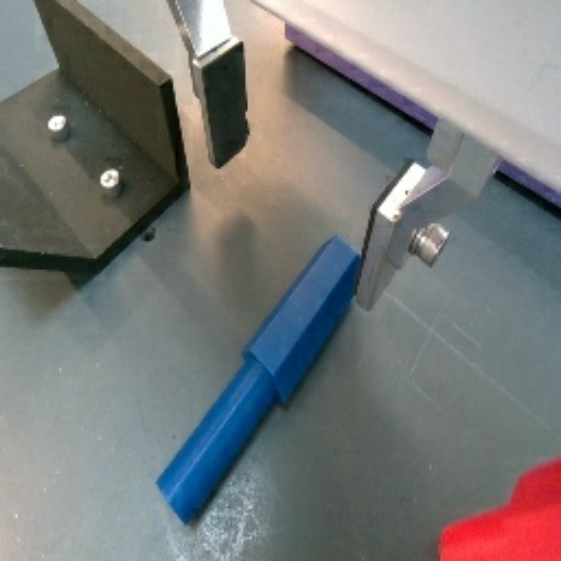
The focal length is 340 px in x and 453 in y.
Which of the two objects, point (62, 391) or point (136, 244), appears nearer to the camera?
point (62, 391)

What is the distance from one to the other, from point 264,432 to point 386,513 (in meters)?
0.049

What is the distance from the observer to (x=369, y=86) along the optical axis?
8.65 inches

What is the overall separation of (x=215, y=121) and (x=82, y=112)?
97mm

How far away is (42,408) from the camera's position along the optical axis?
13.3 centimetres

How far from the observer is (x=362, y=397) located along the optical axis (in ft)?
0.452

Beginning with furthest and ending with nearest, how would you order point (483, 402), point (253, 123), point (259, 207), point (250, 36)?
point (250, 36) > point (253, 123) > point (259, 207) > point (483, 402)

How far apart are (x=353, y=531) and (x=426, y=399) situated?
0.161 feet

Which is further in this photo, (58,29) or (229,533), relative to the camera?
(58,29)

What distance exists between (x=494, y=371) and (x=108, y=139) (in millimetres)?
211

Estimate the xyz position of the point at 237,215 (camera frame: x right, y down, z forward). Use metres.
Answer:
(-0.019, -0.025, 0.177)

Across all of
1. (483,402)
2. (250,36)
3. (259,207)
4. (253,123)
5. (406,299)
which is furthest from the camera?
(250,36)

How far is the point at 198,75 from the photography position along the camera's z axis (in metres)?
0.145

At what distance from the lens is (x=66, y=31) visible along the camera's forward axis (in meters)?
0.182

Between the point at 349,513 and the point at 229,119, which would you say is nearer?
the point at 349,513

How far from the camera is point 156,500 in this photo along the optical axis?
12.0 cm

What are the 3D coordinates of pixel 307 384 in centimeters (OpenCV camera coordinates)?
(1.4, 3.2, 14.0)

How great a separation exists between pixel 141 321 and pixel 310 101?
146 mm

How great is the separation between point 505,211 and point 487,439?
0.100m

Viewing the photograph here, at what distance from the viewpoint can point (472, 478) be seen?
0.125 meters

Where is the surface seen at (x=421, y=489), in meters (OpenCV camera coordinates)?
(0.054, 0.057, 0.123)

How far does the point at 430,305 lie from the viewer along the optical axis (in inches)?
6.18

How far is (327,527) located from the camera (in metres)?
0.118
